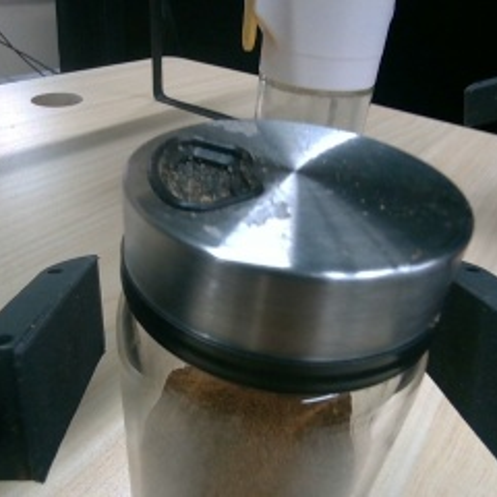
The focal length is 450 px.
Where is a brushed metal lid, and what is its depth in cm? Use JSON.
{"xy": [299, 230], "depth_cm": 7.2}
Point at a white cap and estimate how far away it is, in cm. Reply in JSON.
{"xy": [324, 42], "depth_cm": 19.9}
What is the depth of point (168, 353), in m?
0.07
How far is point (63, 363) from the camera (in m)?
0.08
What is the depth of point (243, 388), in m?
0.06
